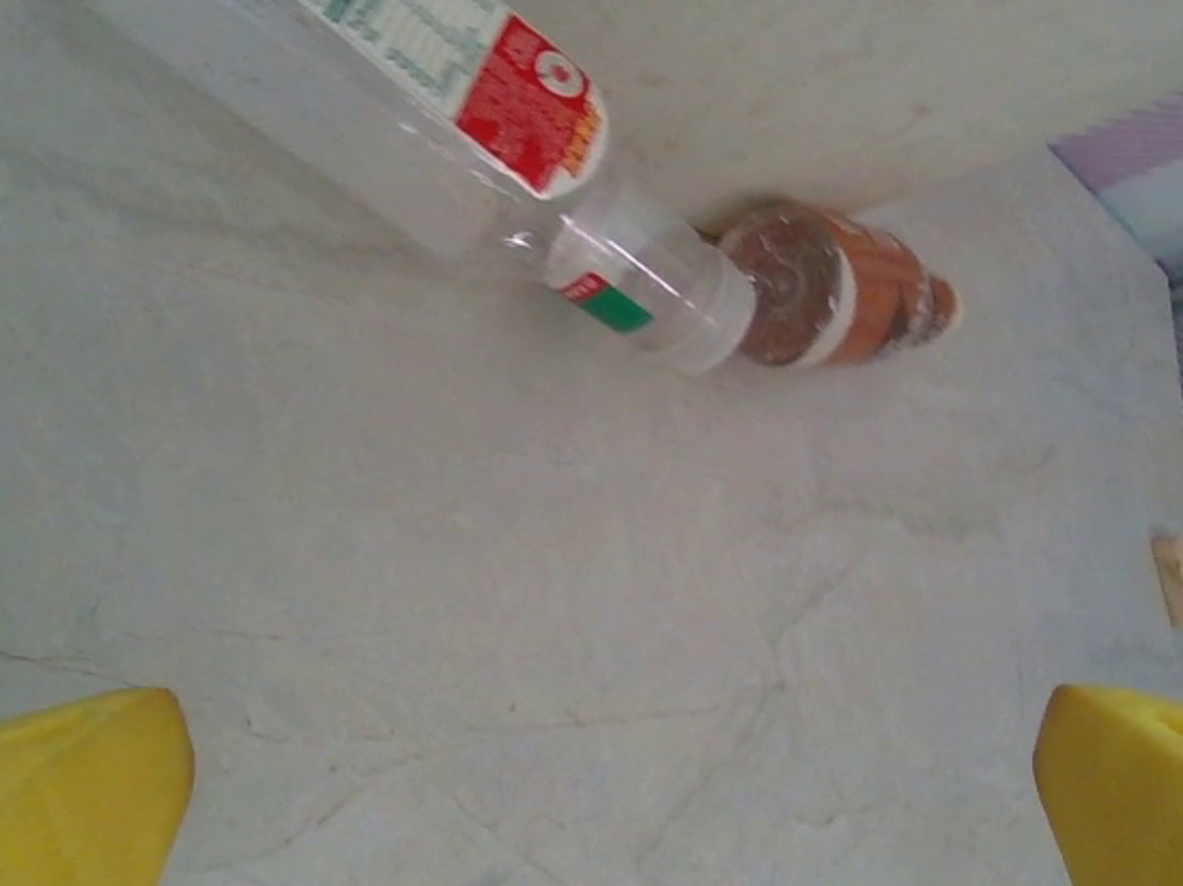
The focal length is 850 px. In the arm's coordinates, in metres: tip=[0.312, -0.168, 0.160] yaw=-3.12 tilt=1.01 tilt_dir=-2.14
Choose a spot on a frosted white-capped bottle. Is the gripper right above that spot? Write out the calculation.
Frosted white-capped bottle: at (461, 127)
Going straight down, the gripper lands at: (207, 719)
Gap right in the picture: about 0.021 m
Gap up in the picture: about 0.134 m
Picture right, in the arm's axes = (cos(yaw), sin(yaw)) = (cos(-3.12), sin(-3.12)) = (-1.000, -0.022)
Picture up, in the arm's axes = (-sin(yaw), cos(yaw)) = (0.022, -1.000)
Move = gap right * picture right + gap up * picture up = 0.021 * (-1.000, -0.022) + 0.134 * (0.022, -1.000) = (-0.018, -0.134) m
Goal = tip + move = (0.312, -0.168) + (-0.018, -0.134) = (0.294, -0.302) m
Length of the move = sqrt((-0.018)^2 + (-0.134)^2) = 0.135 m
Lined up (within 0.02 m)? 0.135 >= 0.02, so no
